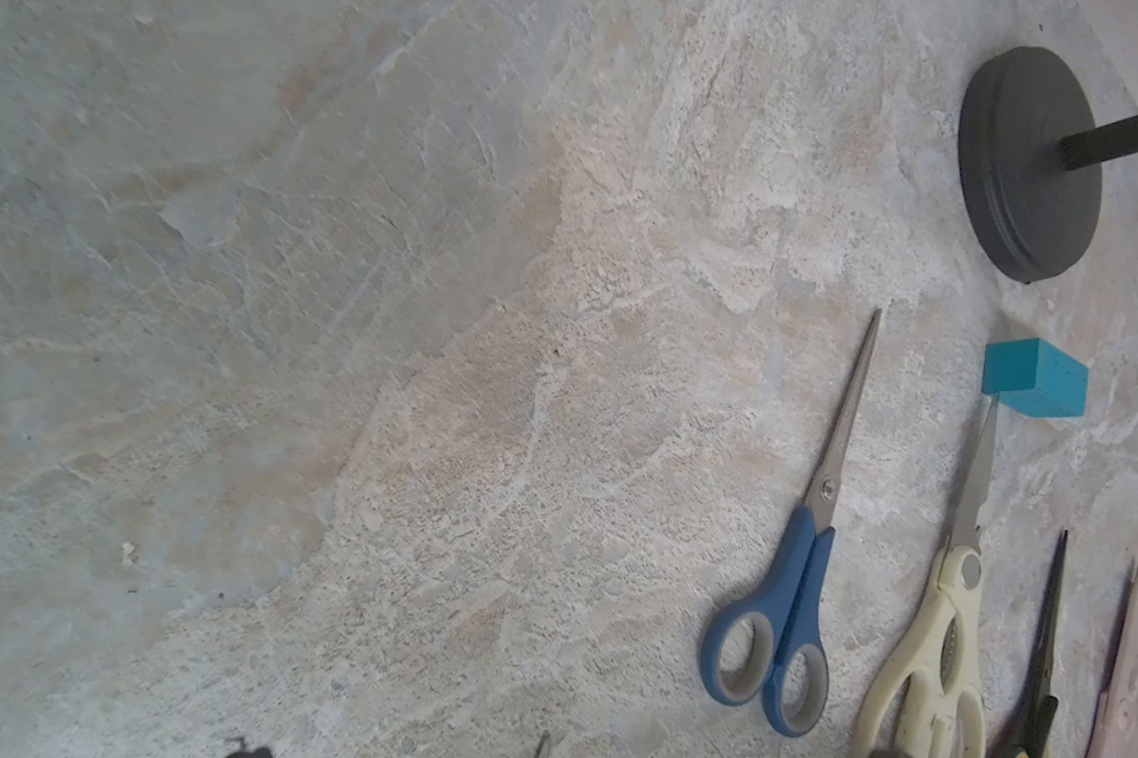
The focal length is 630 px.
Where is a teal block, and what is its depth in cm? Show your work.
Pixel: (1032, 373)
Endpoints: (983, 377), (1087, 377)
Apparent span = 1087 - 983 = 104 px
Actual span ≈ 5.3 cm
Distance = focal length × actual span / apparent span = 630 × 5.3 / 104 = 32.1 cm
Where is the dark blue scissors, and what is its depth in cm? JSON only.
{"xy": [781, 608], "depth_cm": 23.9}
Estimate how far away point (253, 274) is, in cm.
16.3
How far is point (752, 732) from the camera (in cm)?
24.3
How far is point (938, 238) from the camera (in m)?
0.30
